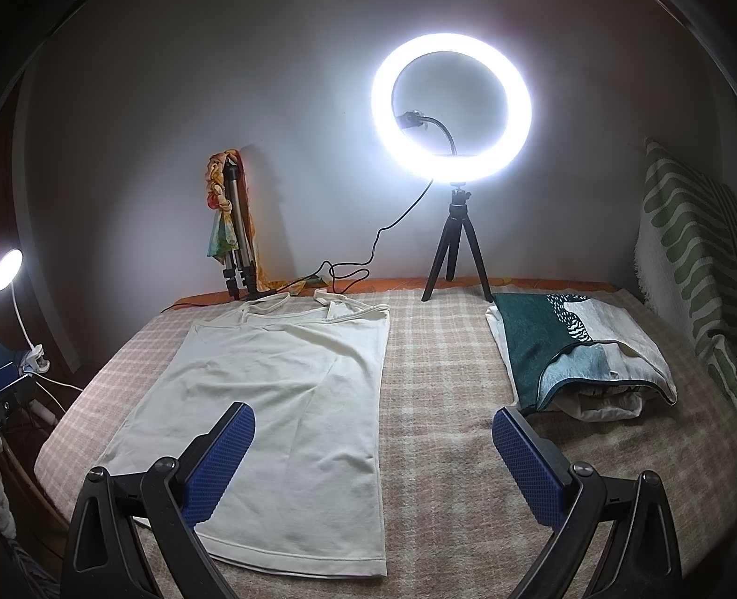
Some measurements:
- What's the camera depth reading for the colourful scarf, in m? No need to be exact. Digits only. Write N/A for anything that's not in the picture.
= 0.54
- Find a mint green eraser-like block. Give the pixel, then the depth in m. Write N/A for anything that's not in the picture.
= N/A
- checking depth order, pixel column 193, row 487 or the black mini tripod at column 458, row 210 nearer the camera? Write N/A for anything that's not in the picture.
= pixel column 193, row 487
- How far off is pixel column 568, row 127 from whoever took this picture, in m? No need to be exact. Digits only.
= 0.42
